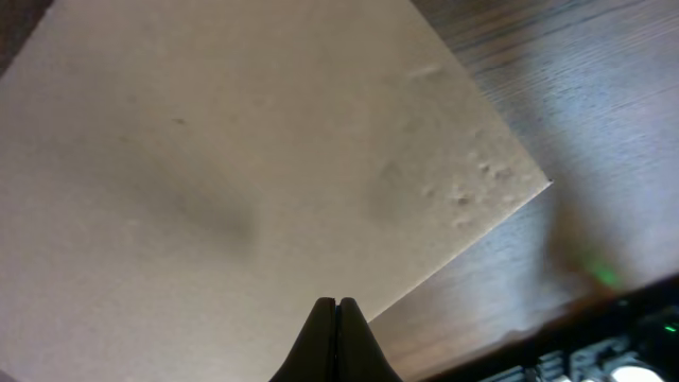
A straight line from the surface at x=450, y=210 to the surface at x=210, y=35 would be 3.4 inches long.
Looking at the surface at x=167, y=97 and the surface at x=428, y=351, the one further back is the surface at x=428, y=351.
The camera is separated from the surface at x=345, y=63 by 3.7 inches.
